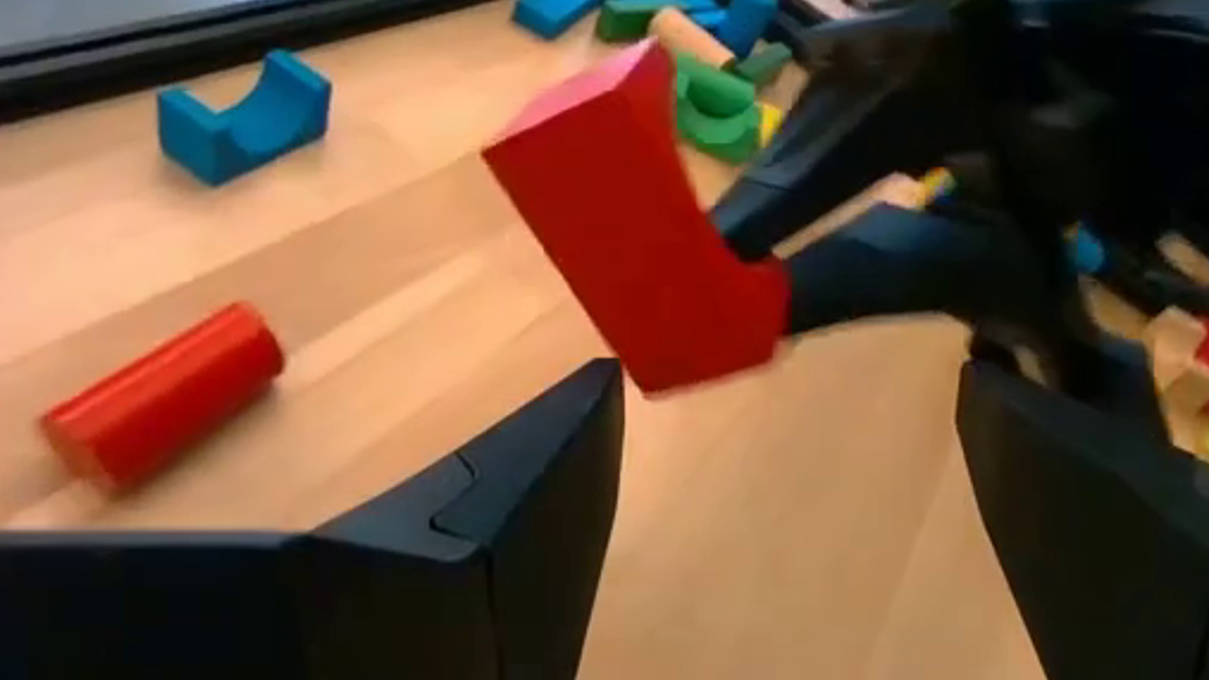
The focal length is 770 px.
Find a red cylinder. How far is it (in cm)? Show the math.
Pixel: (163, 390)
Opposite edges: (142, 356), (195, 447)
Size in pixels = sqrt((195 - 142)^2 + (447 - 356)^2) = 105 px
Real size ≈ 3.1 cm
Distance = focal length * real size / size in pixels = 770 * 3.1 / 105 = 22.7 cm
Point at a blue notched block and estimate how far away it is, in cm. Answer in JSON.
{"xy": [244, 115], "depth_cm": 32.3}
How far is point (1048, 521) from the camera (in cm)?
8.1
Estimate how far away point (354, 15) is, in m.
0.40
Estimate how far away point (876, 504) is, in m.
0.34
